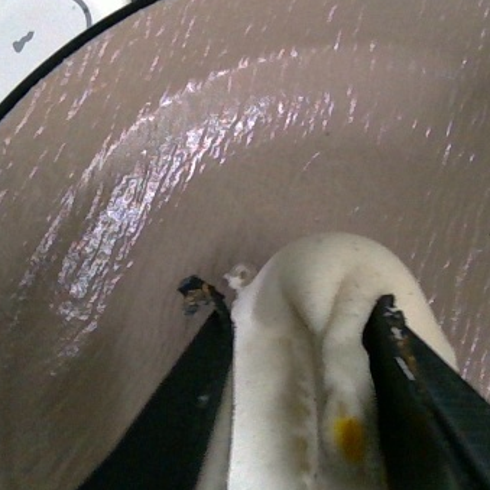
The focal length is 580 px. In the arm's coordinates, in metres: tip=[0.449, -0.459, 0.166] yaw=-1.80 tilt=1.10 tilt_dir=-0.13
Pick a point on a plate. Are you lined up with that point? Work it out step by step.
Plate: pixel (477, 114)
Where the gripper would land, going straight down: (291, 325)
Offset right in the picture: about 0.052 m
Offset up in the picture: about 0.073 m
Picture right, in the arm's axes = (cos(yaw), sin(yaw)) = (cos(-1.80), sin(-1.80)) = (-0.227, -0.974)
Picture up, in the arm's axes = (-sin(yaw), cos(yaw)) = (0.974, -0.227)
Move = offset right * picture right + offset up * picture up = 0.052 * (-0.227, -0.974) + 0.073 * (0.974, -0.227) = (0.059, -0.067) m
Goal = tip + move = (0.449, -0.459) + (0.059, -0.067) = (0.508, -0.526) m
Length of the move = sqrt(0.059^2 + (-0.067)^2) = 0.089 m
Lined up (within 0.02 m)? 0.089 >= 0.02, so no
